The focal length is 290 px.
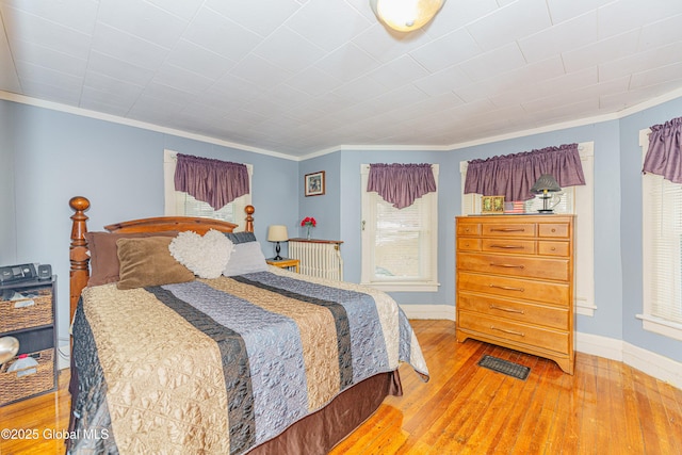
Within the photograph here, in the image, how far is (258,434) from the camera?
1250 mm

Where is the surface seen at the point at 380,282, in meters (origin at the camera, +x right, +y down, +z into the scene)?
(0.53, 0.73, 3.86)

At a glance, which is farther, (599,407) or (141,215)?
(141,215)

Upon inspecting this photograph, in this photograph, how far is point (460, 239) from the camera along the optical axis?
305 centimetres

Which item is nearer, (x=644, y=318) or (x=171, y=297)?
(x=171, y=297)

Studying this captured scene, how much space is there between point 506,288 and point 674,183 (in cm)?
147

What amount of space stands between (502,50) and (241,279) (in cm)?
248

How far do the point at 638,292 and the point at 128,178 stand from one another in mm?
4830

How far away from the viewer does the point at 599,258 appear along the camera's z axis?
110 inches

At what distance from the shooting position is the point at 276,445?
4.50 feet

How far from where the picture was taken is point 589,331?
2.83 metres

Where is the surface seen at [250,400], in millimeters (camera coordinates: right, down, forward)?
(-382, 733, 1240)

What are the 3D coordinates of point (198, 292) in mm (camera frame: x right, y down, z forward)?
(-1005, 459, 2064)

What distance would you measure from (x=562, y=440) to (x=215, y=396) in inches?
75.4

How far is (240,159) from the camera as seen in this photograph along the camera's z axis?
379cm

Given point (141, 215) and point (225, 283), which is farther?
point (141, 215)

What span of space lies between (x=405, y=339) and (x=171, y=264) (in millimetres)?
1881

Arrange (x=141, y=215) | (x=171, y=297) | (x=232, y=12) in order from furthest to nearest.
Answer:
1. (x=141, y=215)
2. (x=171, y=297)
3. (x=232, y=12)

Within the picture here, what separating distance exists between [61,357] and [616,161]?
17.0 ft

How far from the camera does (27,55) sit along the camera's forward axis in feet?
5.86

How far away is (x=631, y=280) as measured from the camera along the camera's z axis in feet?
8.56

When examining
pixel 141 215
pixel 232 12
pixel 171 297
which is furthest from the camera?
pixel 141 215

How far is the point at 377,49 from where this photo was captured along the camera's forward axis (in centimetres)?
174
